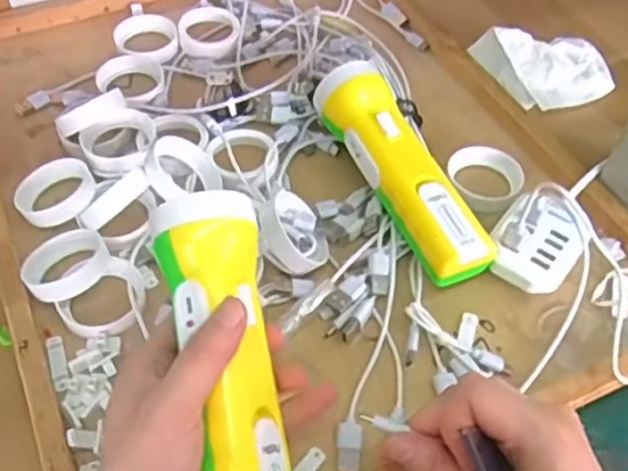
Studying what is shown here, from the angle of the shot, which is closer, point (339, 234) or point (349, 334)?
point (349, 334)

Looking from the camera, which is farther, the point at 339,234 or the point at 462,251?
the point at 339,234

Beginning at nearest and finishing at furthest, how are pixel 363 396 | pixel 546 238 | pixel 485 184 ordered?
pixel 363 396 < pixel 546 238 < pixel 485 184

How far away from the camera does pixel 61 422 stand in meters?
0.375

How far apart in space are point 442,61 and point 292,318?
285 millimetres

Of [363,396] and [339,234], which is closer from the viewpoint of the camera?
[363,396]

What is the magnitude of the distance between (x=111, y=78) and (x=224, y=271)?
29.4 centimetres

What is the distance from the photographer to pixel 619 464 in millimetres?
395

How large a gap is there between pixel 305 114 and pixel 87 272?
8.03 inches

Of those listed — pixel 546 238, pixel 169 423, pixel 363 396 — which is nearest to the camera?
pixel 169 423

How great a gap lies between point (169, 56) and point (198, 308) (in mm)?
333

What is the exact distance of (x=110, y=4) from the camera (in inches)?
24.75

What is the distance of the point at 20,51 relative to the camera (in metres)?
0.588

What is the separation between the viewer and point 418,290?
44.8cm

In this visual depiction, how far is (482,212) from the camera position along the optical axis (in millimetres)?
486

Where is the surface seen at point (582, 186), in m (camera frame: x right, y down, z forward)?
(0.186, -0.034, 0.494)

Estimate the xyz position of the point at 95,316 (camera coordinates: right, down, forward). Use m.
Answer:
(-0.136, 0.050, 0.434)

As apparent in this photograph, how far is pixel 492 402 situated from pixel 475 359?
0.102 meters

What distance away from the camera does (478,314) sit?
443mm

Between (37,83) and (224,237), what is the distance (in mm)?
323

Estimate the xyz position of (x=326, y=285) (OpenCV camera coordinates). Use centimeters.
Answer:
(0.8, 3.0, 43.2)

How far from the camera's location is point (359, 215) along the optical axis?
480mm

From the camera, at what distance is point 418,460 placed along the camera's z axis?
12.98 inches
